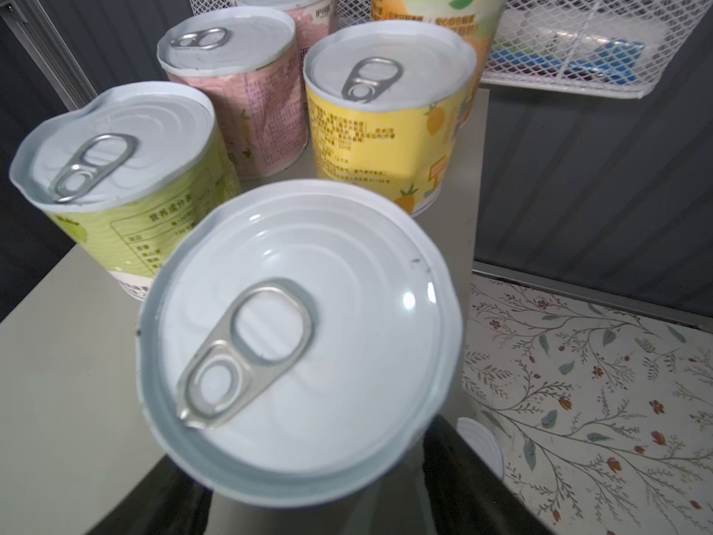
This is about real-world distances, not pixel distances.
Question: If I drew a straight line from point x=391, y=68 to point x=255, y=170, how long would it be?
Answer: Roughly 95 mm.

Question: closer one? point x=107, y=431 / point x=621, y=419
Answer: Point x=107, y=431.

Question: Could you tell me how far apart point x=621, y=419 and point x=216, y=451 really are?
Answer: Roughly 574 mm.

